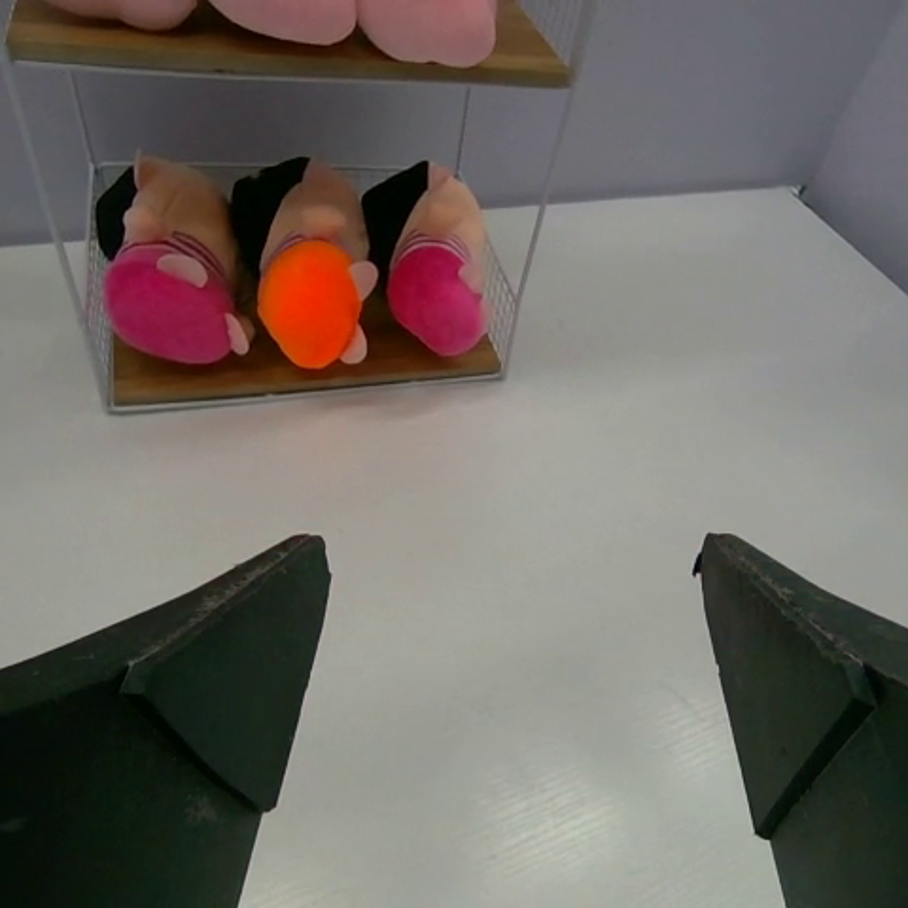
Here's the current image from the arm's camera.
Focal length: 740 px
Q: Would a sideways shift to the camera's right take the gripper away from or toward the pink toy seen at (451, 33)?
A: away from
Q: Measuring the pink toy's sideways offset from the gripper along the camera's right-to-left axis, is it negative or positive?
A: positive
